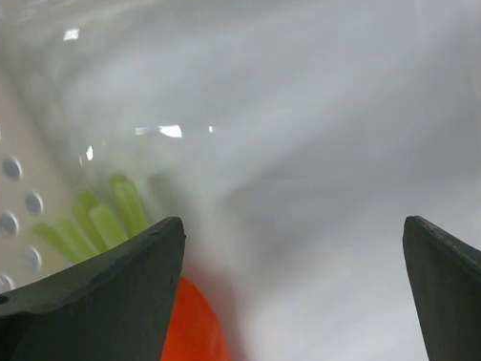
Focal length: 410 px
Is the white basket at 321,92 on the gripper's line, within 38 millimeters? yep
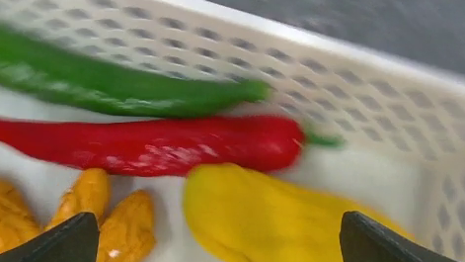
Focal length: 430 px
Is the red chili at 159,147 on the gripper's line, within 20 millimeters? nope
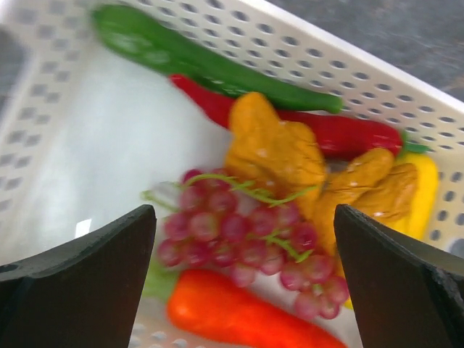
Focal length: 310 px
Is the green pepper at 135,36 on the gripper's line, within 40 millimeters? nope
